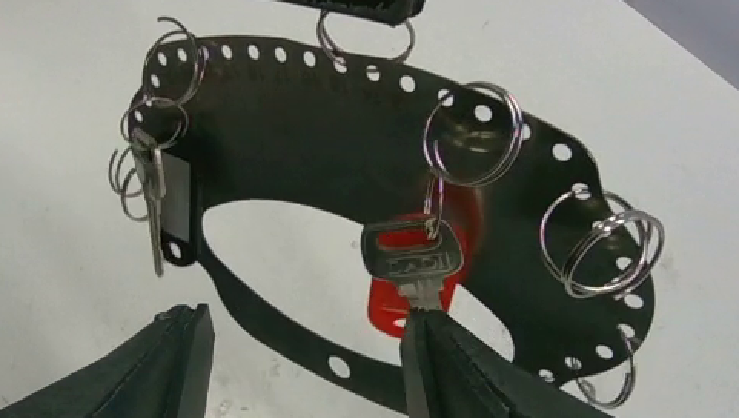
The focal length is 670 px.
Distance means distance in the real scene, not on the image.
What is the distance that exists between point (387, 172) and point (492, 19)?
542 mm

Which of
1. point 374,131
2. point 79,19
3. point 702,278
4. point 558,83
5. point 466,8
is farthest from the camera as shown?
point 466,8

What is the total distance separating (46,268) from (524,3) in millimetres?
536

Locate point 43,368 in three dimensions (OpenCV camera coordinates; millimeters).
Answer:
(-176, 86, 344)

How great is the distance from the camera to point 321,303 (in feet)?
1.354

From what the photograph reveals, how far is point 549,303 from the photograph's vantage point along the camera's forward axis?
17.3 centimetres

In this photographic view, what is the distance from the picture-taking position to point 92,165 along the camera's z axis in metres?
0.443

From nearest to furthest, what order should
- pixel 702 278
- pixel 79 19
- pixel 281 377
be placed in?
1. pixel 281 377
2. pixel 702 278
3. pixel 79 19

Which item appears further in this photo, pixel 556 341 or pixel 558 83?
pixel 558 83

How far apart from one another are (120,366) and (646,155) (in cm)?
56.0

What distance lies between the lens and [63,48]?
20.09 inches

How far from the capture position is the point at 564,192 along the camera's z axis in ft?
0.530

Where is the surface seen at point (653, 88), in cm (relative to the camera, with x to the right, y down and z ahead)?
(26.8, -11.4, 65.7)

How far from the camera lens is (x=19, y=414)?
0.080m

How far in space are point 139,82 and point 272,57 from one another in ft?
1.206

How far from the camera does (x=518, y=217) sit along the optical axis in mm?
167

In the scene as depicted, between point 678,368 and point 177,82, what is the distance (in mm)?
388

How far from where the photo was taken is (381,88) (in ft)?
0.552

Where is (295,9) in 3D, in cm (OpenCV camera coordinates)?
(-6.8, -18.0, 61.0)

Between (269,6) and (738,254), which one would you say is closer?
(738,254)

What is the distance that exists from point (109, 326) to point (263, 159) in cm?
23.1

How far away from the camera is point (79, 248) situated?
15.67 inches

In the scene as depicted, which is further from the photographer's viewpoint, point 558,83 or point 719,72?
point 719,72
